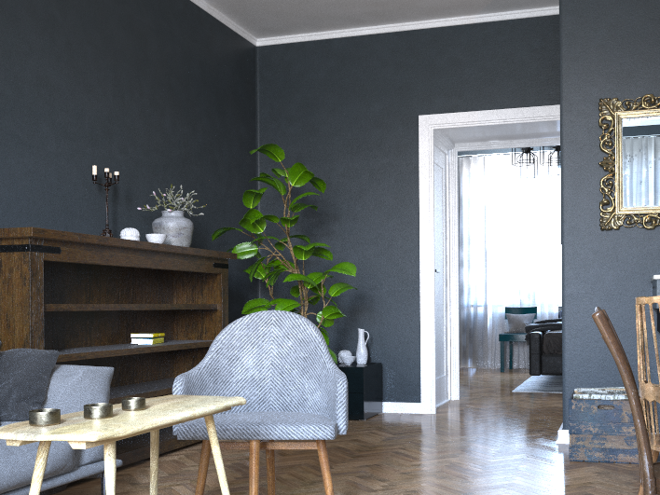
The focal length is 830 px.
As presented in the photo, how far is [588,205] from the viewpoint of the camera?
190 inches

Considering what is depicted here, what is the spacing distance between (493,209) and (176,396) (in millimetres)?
8528

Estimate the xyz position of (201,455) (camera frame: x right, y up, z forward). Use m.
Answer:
(-0.48, -0.78, 3.10)

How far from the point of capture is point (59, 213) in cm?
449

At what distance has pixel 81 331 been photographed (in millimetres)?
4538

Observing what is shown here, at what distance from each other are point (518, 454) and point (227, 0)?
12.3 ft

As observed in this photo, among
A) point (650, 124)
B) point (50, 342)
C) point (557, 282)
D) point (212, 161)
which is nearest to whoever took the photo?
point (50, 342)

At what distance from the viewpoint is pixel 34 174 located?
432 cm

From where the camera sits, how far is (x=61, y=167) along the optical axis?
452cm

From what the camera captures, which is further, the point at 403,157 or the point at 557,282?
the point at 557,282

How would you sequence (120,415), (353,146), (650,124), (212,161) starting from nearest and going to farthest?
(120,415) → (650,124) → (212,161) → (353,146)

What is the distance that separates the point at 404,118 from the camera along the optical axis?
644 cm

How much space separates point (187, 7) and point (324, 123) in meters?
1.39

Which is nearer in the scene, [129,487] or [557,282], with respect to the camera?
[129,487]

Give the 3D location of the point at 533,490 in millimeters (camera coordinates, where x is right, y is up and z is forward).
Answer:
(900, -1074, 3549)

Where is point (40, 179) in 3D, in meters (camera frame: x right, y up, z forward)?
(-1.48, 0.34, 4.36)

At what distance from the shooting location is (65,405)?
3.17 metres

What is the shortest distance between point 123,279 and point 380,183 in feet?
7.64

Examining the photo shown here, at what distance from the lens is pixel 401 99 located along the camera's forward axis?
254 inches

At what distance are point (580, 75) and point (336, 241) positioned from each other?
7.90 feet

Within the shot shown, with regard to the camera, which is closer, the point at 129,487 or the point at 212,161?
the point at 129,487

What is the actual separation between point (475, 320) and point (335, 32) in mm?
5131

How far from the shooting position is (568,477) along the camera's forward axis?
3.81 metres
